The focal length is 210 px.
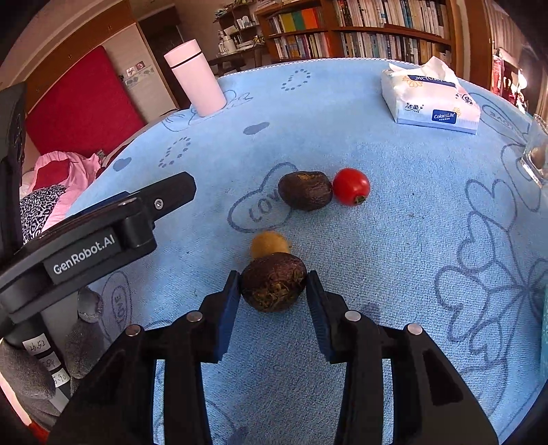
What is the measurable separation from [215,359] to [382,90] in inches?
14.32

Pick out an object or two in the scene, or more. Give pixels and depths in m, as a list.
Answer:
- light blue towel-like cloth (393, 239): 0.129 m
- cherry tomato (350, 187): 0.142 m
- small yellow fruit (269, 243): 0.134 m

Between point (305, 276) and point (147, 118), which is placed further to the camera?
point (147, 118)

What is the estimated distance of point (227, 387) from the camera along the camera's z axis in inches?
4.04

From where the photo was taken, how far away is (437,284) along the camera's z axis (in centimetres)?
10.1

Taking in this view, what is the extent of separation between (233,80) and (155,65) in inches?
134.08

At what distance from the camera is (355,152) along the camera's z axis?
183 mm

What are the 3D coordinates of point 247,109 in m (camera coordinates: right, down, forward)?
(-0.039, -0.187, 0.305)

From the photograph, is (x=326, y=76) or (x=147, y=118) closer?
(x=326, y=76)

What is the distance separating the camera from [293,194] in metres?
0.151

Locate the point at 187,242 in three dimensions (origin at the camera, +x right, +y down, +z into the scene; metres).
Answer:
(-0.076, 0.016, 0.180)

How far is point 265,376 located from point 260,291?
5.6 cm

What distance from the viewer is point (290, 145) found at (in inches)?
8.41

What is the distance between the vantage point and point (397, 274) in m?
0.116

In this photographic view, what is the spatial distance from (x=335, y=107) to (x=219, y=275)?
24.6cm

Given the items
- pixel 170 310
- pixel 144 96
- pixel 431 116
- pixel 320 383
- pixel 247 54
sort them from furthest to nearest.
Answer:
pixel 144 96, pixel 247 54, pixel 431 116, pixel 170 310, pixel 320 383

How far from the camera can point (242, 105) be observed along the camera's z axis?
32.6 cm

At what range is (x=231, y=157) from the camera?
9.08 inches
